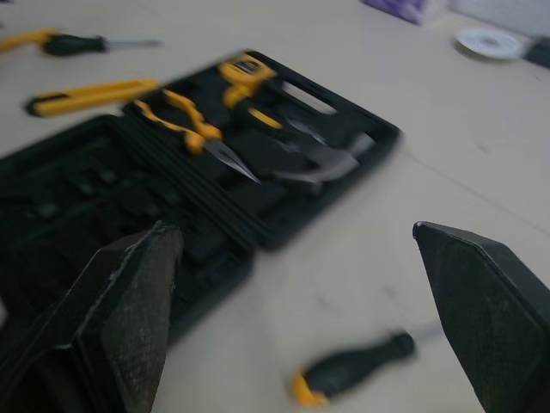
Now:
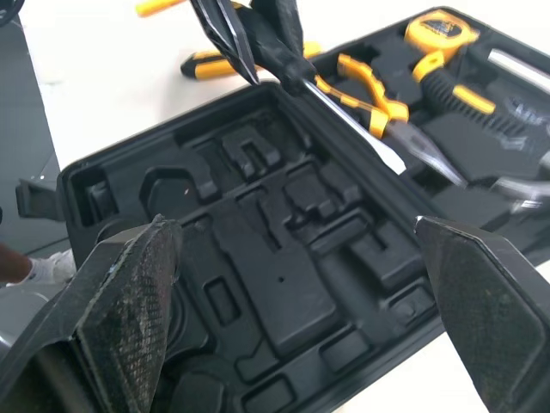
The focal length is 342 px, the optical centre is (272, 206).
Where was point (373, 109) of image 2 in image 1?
[190, 132]
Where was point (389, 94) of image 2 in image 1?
[206, 119]
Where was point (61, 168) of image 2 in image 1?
out of view
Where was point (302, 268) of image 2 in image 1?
hidden
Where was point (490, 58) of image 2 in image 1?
[282, 88]
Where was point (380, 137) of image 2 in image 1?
[198, 152]
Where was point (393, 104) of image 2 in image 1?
[206, 127]
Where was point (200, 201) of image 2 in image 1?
[43, 221]
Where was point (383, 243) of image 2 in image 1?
[197, 232]
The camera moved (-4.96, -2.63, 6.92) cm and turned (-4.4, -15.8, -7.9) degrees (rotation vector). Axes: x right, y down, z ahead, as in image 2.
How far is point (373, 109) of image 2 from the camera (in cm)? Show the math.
Same point in image 1: (190, 132)
Lens distortion: small
With the camera's turn undone = (190, 132) rotated by (4.4, 15.8, 7.9) degrees = (298, 102)
Parallax in x = 298 - 373 = -75 px
Pixels from centre = 298 - 272 = 26 px
Depth = (focal length × move right - pixels from centre × move ahead) / parallax = (342 × (-4.96) - 26 × 6.92) / (-75) = (-1696.32 - 179.92) / (-75) = -1876.24 / (-75) = 25.0 cm
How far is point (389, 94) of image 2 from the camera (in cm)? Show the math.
Same point in image 1: (206, 119)
Lens distortion: small
With the camera's turn undone = (206, 119) rotated by (4.4, 15.8, 7.9) degrees = (315, 90)
Parallax in x = 315 - 389 = -74 px
Pixels from centre = 315 - 272 = 43 px
Depth = (focal length × move right - pixels from centre × move ahead) / parallax = (342 × (-4.96) - 43 × 6.92) / (-74) = (-1696.32 - 297.56) / (-74) = -1993.88 / (-74) = 26.9 cm
